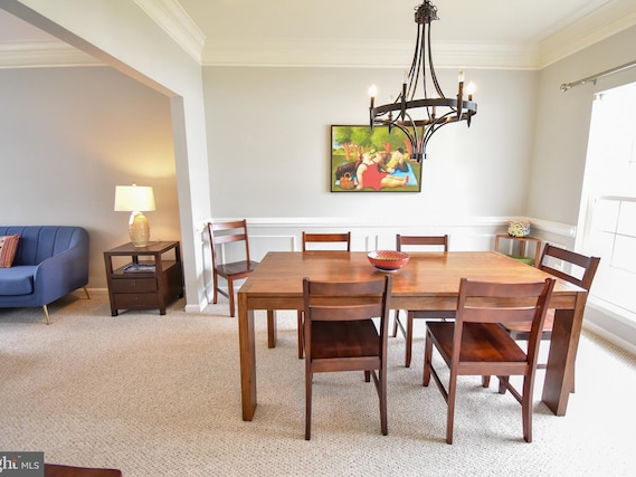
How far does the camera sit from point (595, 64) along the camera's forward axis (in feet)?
8.38

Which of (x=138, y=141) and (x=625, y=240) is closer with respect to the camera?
(x=625, y=240)

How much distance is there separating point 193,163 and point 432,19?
2.38 meters

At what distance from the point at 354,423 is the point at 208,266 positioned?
7.73ft

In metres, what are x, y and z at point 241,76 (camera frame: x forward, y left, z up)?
(3.27, 0.81, 1.74)

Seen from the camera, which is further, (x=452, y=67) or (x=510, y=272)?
(x=452, y=67)

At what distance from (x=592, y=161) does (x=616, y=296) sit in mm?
1199

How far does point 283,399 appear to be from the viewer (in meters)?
1.91

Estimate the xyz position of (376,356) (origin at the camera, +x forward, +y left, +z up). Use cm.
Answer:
(159, -31, -63)

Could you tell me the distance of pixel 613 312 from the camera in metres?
2.46

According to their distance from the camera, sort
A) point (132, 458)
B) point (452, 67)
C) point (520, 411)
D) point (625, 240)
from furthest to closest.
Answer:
point (452, 67), point (625, 240), point (520, 411), point (132, 458)

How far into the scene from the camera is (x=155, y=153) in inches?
133

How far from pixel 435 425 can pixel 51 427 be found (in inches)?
84.7

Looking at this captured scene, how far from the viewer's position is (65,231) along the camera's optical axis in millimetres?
3366

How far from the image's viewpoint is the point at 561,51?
2868 millimetres

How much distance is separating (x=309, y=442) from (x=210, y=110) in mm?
3231

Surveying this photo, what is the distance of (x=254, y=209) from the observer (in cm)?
352

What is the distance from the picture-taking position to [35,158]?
134 inches

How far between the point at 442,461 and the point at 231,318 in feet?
7.09

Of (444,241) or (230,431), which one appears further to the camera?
(444,241)

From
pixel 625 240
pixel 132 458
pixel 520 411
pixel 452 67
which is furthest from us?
pixel 452 67

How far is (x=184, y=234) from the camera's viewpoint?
302cm

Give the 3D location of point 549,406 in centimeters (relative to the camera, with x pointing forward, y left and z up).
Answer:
(178, -139, -100)
